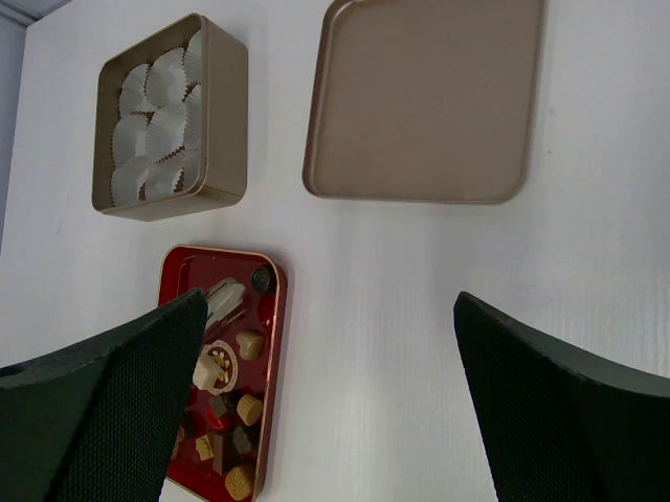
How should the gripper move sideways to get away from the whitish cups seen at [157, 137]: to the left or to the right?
Right
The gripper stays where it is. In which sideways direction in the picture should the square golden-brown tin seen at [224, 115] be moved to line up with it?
Right
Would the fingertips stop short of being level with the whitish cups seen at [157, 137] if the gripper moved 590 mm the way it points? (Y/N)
N
